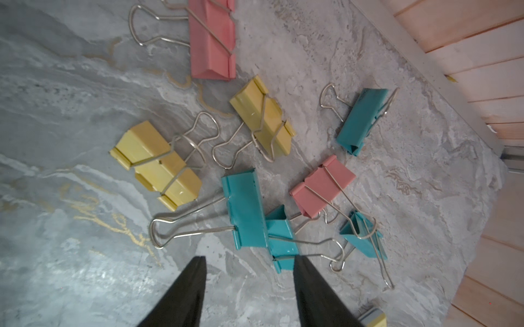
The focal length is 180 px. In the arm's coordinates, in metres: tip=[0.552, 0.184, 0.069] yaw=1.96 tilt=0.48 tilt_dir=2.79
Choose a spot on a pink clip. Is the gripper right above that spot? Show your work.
Pink clip: pixel (319, 181)
Spot straight below the gripper: (234, 229)
Error right in the image ≈ 0.074 m
Error up in the image ≈ 0.028 m
Image right, in the arm's axes = (cos(yaw), sin(yaw)) = (cos(1.96), sin(1.96)) = (-0.379, 0.925)
Image up, in the arm's axes = (-sin(yaw), cos(yaw)) = (-0.925, -0.379)
Move = error right · image right + error up · image up = 0.074 · (-0.379, 0.925) + 0.028 · (-0.925, -0.379) = (-0.054, 0.058) m
Goal = tip + move = (0.552, 0.184) + (-0.054, 0.058) = (0.498, 0.242) m
Length of the move = √((-0.054)² + 0.058²) = 0.079 m
Lined up (within 0.02 m)? 0.079 ≥ 0.02, so no
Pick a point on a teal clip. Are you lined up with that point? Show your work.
Teal clip: pixel (279, 228)
Spot straight below the gripper: (234, 229)
Error right in the image ≈ 0.035 m
Error up in the image ≈ -0.004 m
Image right, in the arm's axes = (cos(yaw), sin(yaw)) = (cos(1.96), sin(1.96)) = (-0.379, 0.925)
Image up, in the arm's axes = (-sin(yaw), cos(yaw)) = (-0.925, -0.379)
Move = error right · image right + error up · image up = 0.035 · (-0.379, 0.925) + (-0.004) · (-0.925, -0.379) = (-0.010, 0.034) m
Goal = tip + move = (0.552, 0.184) + (-0.010, 0.034) = (0.542, 0.218) m
Length of the move = √((-0.010)² + 0.034²) = 0.035 m
Lined up (within 0.02 m)? 0.035 ≥ 0.02, so no
